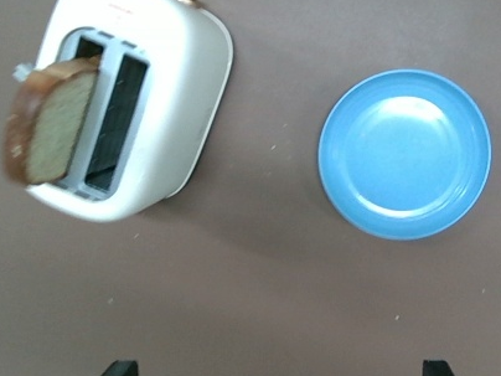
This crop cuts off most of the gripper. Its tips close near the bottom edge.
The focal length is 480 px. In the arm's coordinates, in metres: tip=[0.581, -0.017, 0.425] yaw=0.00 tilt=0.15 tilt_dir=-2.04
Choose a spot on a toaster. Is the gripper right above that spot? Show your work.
Toaster: pixel (179, 109)
Where the gripper would land: (328, 163)
Error right in the image ≈ -0.132 m
Error up in the image ≈ 0.073 m
Image right, in the arm's axes = (cos(yaw), sin(yaw)) = (cos(0.00), sin(0.00)) = (1.000, 0.000)
Image up, in the arm's axes = (-sin(yaw), cos(yaw)) = (0.000, 1.000)
Move = error right * image right + error up * image up = -0.132 * (1.000, 0.000) + 0.073 * (0.000, 1.000) = (-0.132, 0.073) m
Target = tip + move = (0.581, -0.017) + (-0.132, 0.073) = (0.449, 0.056) m
Distance to move = sqrt((-0.132)^2 + 0.073^2) = 0.151 m
Lined up (within 0.02 m)? 0.151 >= 0.02, so no
